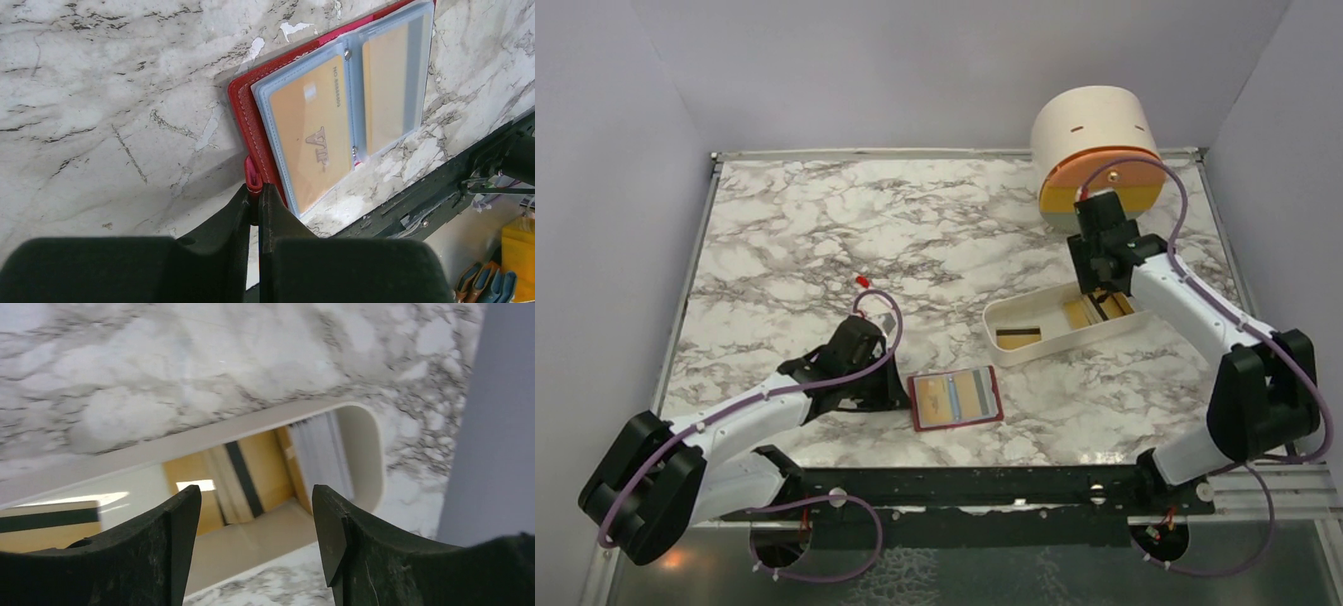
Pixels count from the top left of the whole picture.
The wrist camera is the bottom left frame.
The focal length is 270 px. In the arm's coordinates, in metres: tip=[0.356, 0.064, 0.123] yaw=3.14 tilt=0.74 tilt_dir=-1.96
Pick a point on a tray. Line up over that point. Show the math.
Tray: pixel (371, 461)
Spot straight below the gripper: (223, 454)
Gap right in the image ≈ 0.113 m
Gap up in the image ≈ -0.003 m
Image right, in the arm's axes = (cos(yaw), sin(yaw)) = (cos(3.14), sin(3.14)) = (-1.000, 0.002)
Image up, in the arm's axes = (-sin(yaw), cos(yaw)) = (-0.002, -1.000)
Move = gap right * image right + gap up * image up = 0.113 * (-1.000, 0.002) + (-0.003) * (-0.002, -1.000) = (-0.113, 0.003) m
Target = tip + move = (0.356, 0.064) + (-0.113, 0.003) = (0.243, 0.067) m
Length of the move = sqrt((-0.113)^2 + 0.003^2) = 0.113 m
Lined up before moving (within 0.02 m)? 0.113 >= 0.02, so no
